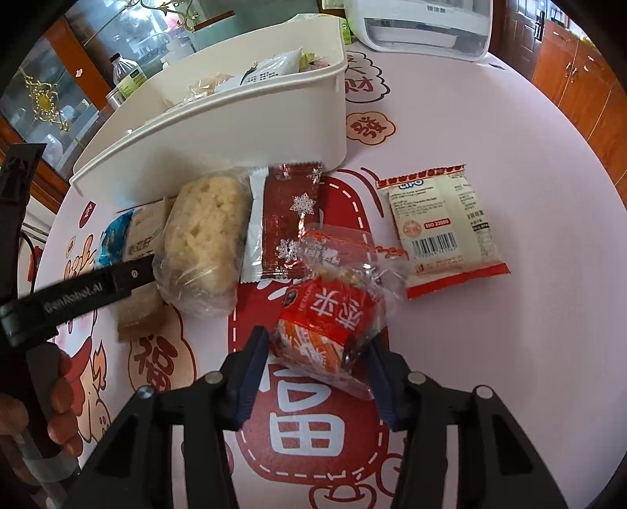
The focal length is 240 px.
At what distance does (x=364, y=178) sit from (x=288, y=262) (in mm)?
87

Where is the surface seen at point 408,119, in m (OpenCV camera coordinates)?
(0.093, -0.148, 0.189)

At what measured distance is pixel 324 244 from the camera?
0.456ft

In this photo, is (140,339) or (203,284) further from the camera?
(140,339)

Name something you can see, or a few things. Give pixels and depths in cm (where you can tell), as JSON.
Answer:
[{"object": "cream-and-red sachet", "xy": [443, 231], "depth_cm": 12.6}, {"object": "red-labelled clear packet", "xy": [333, 313]}]

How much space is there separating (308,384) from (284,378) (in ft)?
0.047

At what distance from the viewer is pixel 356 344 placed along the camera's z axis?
10.2 centimetres

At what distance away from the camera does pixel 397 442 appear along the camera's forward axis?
10.2 centimetres

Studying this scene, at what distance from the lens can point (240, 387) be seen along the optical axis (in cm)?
7.4

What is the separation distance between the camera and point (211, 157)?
151 mm

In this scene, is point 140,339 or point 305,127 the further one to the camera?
point 140,339

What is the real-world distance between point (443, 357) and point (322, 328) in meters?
0.076

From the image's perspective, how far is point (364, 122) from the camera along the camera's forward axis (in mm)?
194

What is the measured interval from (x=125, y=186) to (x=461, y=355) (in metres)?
0.309

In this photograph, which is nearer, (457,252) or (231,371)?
(231,371)

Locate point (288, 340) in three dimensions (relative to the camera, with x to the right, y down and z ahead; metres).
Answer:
(-0.012, 0.032, 0.106)

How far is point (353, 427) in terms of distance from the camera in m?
0.110

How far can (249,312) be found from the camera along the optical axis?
5.75 inches
